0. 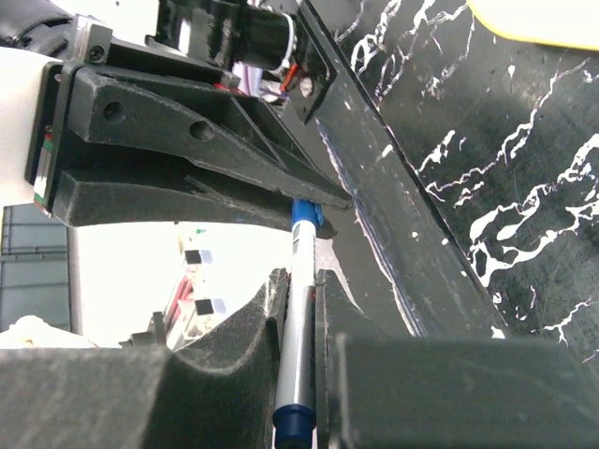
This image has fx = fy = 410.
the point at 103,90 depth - 13.8 cm
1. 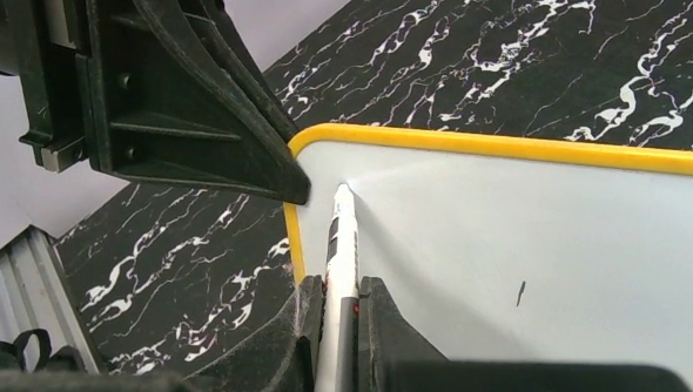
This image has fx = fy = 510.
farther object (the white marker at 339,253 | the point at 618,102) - the point at 618,102
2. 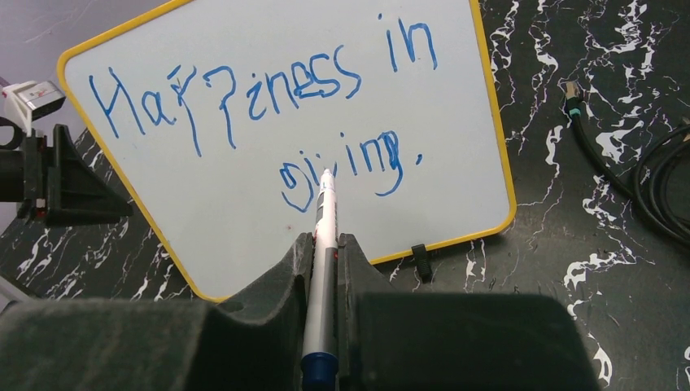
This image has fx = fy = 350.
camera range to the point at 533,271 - 33.1 cm
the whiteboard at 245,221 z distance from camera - 34.4 cm
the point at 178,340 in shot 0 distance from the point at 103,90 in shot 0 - 81.8 cm
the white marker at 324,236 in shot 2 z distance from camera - 13.6 cm
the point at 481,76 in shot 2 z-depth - 26.6 cm
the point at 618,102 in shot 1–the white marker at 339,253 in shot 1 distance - 41.2 cm
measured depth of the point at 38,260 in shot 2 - 55.7 cm
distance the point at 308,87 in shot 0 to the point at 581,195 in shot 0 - 29.5 cm
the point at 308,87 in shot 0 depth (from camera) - 43.1 cm
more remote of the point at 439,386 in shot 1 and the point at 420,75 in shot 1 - the point at 420,75 in shot 1
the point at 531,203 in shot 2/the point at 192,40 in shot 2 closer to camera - the point at 192,40 in shot 2
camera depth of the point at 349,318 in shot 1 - 11.1 cm
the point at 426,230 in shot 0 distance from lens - 30.3 cm
